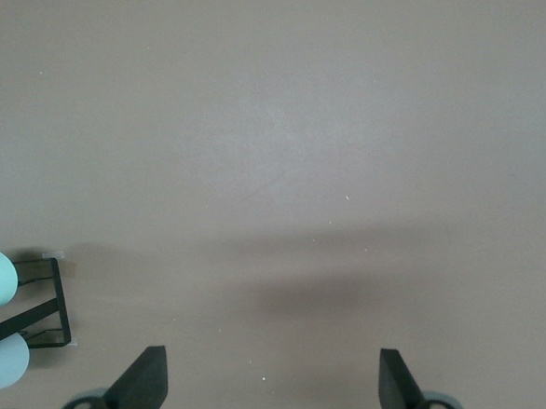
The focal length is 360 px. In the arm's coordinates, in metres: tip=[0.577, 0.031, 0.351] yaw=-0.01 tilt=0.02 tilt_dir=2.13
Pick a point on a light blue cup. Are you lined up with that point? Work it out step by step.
Light blue cup: at (9, 279)
Going straight down, the gripper lands at: (293, 243)
Offset right in the picture ~ -0.342 m
Offset up in the picture ~ -0.026 m
Picture right, in the arm's axes = (cos(yaw), sin(yaw)) = (cos(-0.01), sin(-0.01)) = (1.000, -0.010)
Picture up, in the arm's axes = (-sin(yaw), cos(yaw)) = (0.010, 1.000)
Move = offset right * picture right + offset up * picture up = -0.342 * (1.000, -0.010) + (-0.026) * (0.010, 1.000) = (-0.342, -0.023) m
New position = tip + move = (0.577, 0.031) + (-0.342, -0.023) = (0.235, 0.008) m
Length of the move = sqrt((-0.342)**2 + (-0.023)**2) = 0.343 m
Lined up (within 0.02 m)? 0.343 >= 0.02, so no
